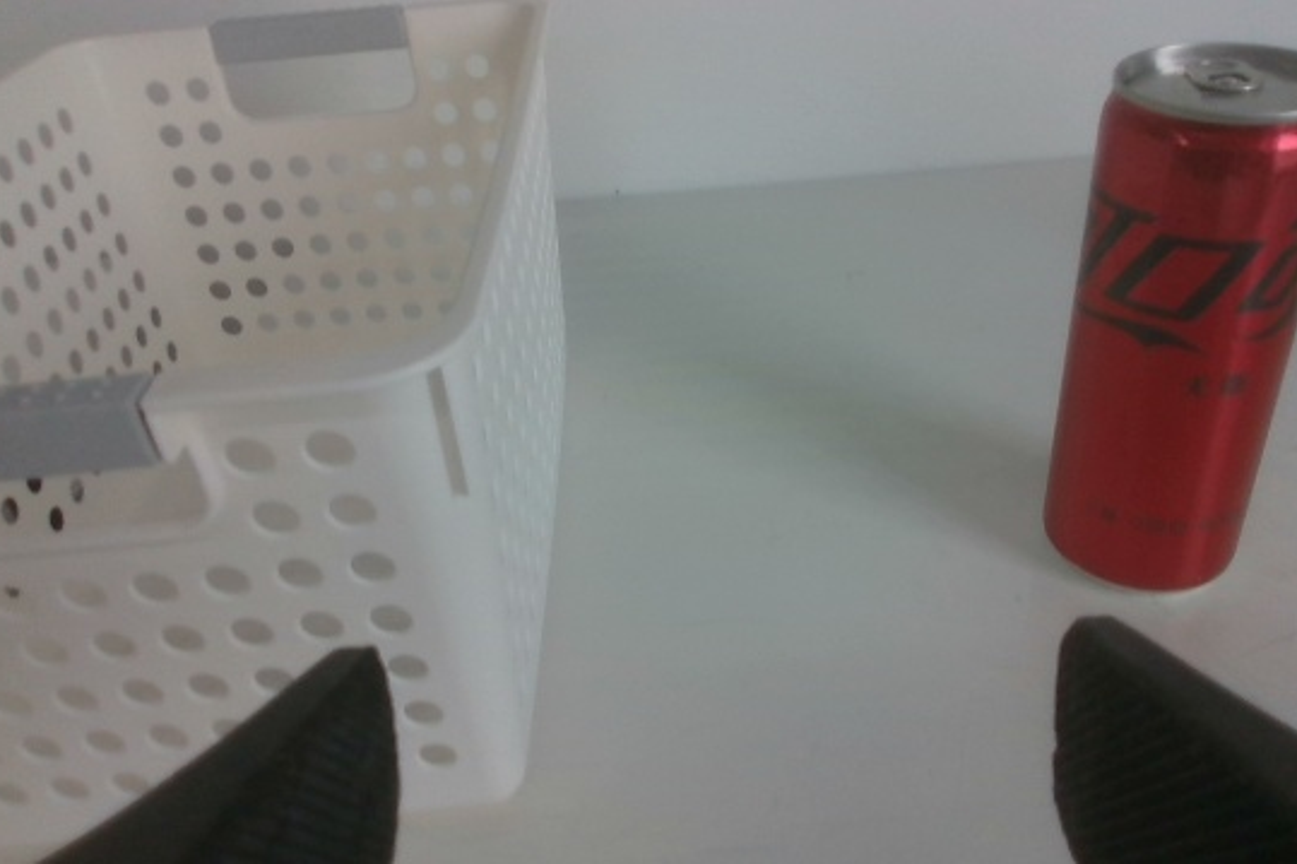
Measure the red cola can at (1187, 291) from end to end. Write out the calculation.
Physical size ≈ 14.8 cm
Edges: (1123, 582), (1242, 47)
Size in pixels = √((1242 − 1123)² + (582 − 47)²) = 548 px
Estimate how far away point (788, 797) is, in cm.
27.3
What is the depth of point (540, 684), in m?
0.31
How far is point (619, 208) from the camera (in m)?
0.61
